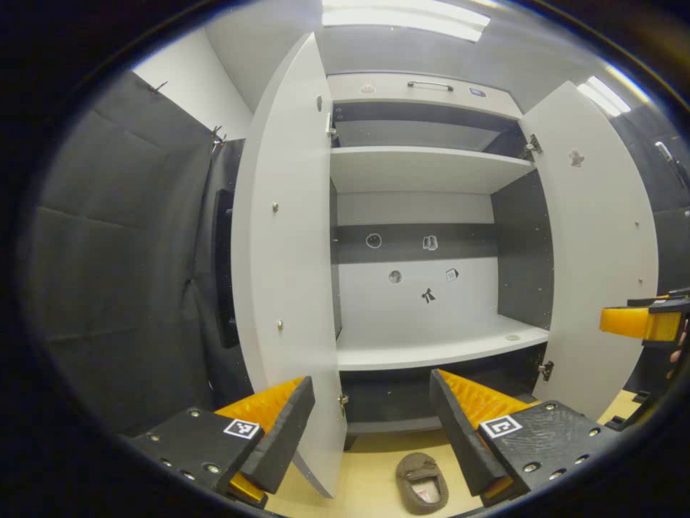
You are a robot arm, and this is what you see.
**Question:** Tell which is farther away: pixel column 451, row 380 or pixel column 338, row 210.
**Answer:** pixel column 338, row 210

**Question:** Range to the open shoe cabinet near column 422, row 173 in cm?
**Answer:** about 49.9 cm

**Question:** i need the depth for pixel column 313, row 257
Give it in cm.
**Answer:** about 27.1 cm

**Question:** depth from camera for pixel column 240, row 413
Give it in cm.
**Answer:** about 8.3 cm

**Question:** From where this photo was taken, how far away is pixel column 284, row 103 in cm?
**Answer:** about 15.5 cm

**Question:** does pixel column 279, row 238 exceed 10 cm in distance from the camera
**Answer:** yes

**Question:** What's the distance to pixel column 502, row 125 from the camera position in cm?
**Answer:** about 42.6 cm

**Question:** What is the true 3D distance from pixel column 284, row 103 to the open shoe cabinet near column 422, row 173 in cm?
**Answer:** about 43.0 cm

